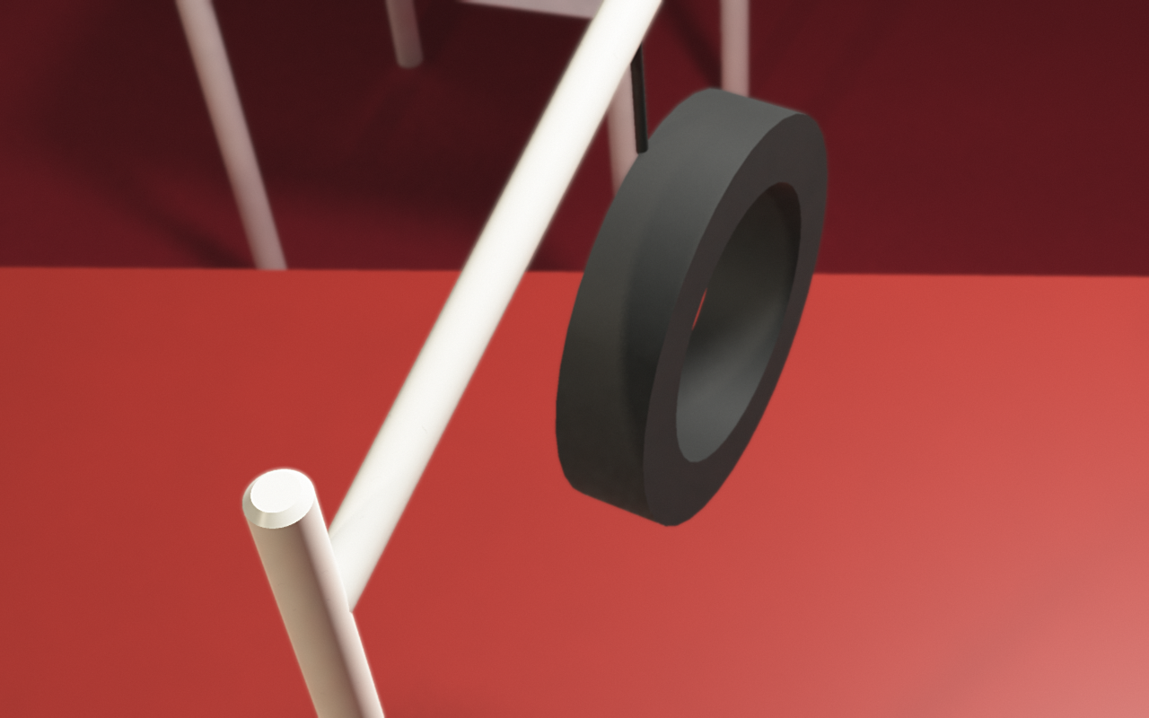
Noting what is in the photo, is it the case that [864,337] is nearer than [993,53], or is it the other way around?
[864,337]

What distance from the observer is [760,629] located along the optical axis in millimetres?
675

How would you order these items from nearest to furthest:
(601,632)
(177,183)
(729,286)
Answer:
(729,286) → (601,632) → (177,183)

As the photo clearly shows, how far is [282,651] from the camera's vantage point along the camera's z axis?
684 millimetres

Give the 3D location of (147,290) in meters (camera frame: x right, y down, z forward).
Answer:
(-0.192, -0.031, 0.813)

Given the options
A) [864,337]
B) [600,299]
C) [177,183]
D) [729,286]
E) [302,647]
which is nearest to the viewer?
[302,647]

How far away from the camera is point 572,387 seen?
0.430 metres

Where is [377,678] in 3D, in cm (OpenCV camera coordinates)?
(-7.3, 11.9, 67.3)

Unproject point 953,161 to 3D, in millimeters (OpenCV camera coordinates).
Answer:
(396, -206, 1888)

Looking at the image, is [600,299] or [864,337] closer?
[600,299]

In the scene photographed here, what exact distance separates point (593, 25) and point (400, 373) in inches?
15.54

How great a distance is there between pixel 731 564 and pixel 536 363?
0.131 m

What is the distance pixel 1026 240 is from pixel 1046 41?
0.309 meters

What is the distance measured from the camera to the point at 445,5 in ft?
6.954

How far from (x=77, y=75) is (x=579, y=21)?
58.2 centimetres

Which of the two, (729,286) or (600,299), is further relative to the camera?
(729,286)

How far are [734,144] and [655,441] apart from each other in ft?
0.241

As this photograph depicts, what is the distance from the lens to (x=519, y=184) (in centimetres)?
37.8

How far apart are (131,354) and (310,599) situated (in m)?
0.474

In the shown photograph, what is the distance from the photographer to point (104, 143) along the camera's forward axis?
2.006 metres

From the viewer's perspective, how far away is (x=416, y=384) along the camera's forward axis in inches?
14.34

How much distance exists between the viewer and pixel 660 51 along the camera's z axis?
2037mm

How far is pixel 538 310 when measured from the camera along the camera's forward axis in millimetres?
787
